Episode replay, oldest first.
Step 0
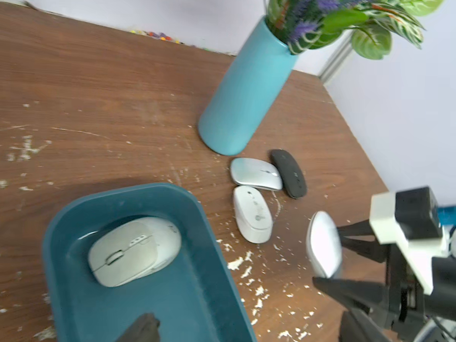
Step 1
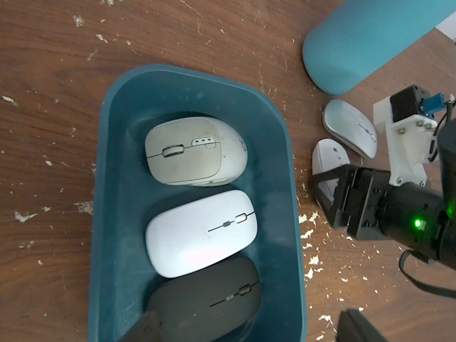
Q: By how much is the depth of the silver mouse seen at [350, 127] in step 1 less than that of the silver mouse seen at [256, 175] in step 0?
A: 10.1 centimeters
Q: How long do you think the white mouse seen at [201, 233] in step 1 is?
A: 10.7 centimeters
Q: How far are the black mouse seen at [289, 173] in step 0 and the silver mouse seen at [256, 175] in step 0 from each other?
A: 7.9 centimeters
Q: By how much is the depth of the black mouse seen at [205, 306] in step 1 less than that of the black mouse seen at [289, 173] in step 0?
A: 29.5 centimeters
